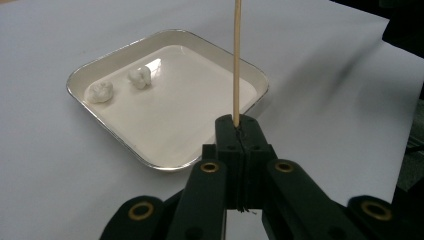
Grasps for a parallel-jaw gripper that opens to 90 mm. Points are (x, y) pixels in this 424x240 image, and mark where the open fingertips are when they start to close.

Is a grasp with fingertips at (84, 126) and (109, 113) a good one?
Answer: Yes

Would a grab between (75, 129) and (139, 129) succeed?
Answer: No

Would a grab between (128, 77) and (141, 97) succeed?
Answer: Yes

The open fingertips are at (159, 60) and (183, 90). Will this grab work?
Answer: No

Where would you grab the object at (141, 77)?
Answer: [[132, 68], [157, 100]]

